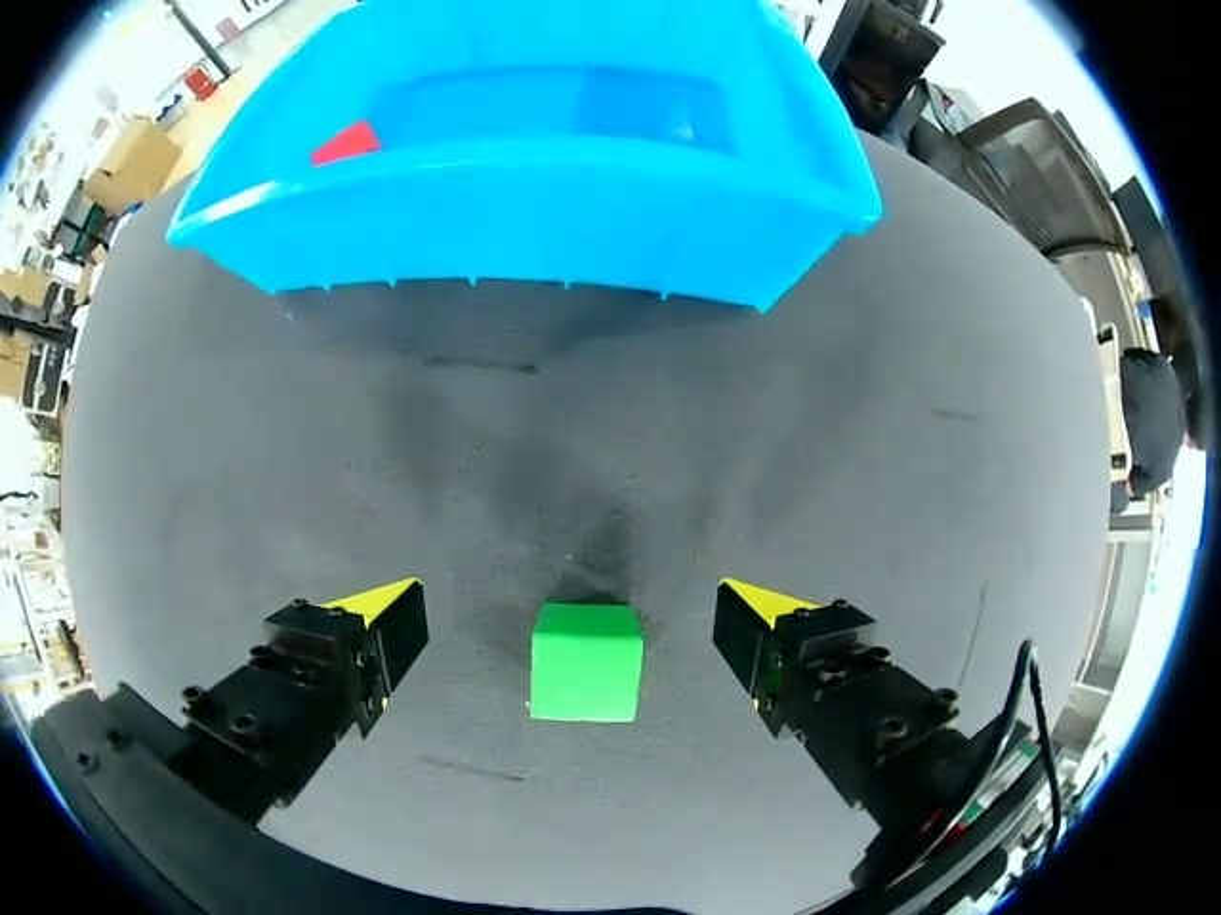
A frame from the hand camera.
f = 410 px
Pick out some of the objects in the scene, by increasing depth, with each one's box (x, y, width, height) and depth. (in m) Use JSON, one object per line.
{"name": "green cube", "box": [530, 602, 113, 120], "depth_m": 0.094}
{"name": "red block", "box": [311, 122, 71, 44], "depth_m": 0.110}

